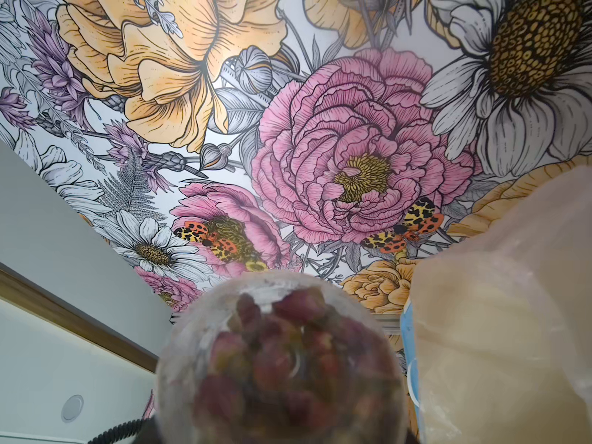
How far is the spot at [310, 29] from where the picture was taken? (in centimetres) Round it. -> ~30 cm.
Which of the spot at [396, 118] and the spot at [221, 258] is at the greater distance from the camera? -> The spot at [221, 258].
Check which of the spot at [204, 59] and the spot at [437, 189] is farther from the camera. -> The spot at [437, 189].
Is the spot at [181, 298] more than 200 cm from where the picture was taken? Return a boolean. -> False
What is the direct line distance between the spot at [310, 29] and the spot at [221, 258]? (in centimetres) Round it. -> ~48 cm.
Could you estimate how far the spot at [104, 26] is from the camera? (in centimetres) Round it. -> ~30 cm.
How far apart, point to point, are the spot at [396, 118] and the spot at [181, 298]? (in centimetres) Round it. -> ~75 cm.
